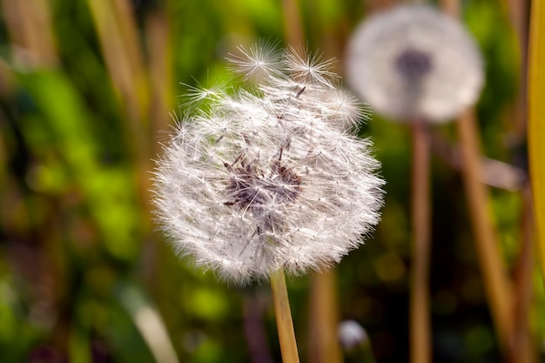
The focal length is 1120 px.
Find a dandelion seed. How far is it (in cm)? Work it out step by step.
Pixel: (270, 176)
Endpoints: (172, 244), (360, 113)
Apparent size = √((360 - 172)² + (244 - 113)²) = 229 px
True size ≈ 4.3 cm
Distance = focal length × true size / apparent size = 1120 × 4.3 / 229 = 21.0 cm
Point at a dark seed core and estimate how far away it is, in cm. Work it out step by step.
Pixel: (261, 185)
Endpoints: (227, 185), (300, 184)
Apparent size = √((300 - 227)² + (185 - 184)²) = 73 px
True size ≈ 1.4 cm
Distance = focal length × true size / apparent size = 1120 × 1.4 / 73 = 21.5 cm
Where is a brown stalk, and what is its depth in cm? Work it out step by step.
Pixel: (486, 232)
Endpoints: (463, 112), (508, 351)
Apparent size = √((508 - 463)² + (351 - 112)²) = 243 px
True size ≈ 7.3 cm
Distance = focal length × true size / apparent size = 1120 × 7.3 / 243 = 33.6 cm
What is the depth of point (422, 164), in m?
0.334
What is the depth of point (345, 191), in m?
0.209
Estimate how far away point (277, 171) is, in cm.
20.8
